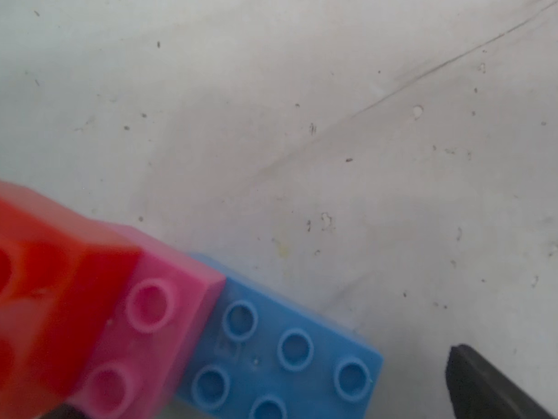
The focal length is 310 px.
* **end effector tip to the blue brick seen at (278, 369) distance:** 2.0 cm
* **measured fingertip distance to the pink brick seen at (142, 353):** 5.1 cm
